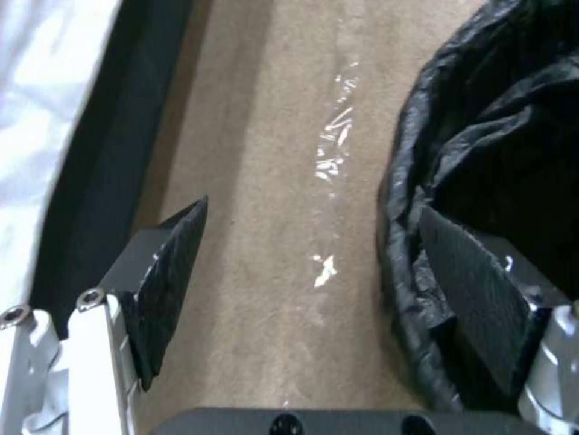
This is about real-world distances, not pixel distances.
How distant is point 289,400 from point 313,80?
0.40 meters

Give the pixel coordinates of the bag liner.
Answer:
[482,151]

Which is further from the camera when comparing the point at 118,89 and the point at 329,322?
the point at 329,322

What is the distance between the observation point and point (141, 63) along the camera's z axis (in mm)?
272

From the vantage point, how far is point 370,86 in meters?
0.51

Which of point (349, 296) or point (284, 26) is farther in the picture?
point (284, 26)

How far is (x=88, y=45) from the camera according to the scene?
0.20m

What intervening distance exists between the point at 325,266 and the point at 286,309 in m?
0.07

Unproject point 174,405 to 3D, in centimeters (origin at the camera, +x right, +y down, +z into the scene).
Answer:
(-16.7, 20.8, 42.8)

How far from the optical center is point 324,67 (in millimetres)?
534

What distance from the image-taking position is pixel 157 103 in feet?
0.99

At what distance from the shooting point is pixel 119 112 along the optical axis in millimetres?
251

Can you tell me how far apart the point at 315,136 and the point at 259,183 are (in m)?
0.11

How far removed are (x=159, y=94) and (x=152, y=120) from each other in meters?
0.02

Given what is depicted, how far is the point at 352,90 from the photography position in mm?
511

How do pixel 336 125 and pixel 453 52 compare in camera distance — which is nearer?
pixel 453 52

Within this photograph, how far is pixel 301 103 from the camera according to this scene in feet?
1.72

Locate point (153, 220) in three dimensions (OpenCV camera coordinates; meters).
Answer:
(-0.237, 0.006, 0.514)
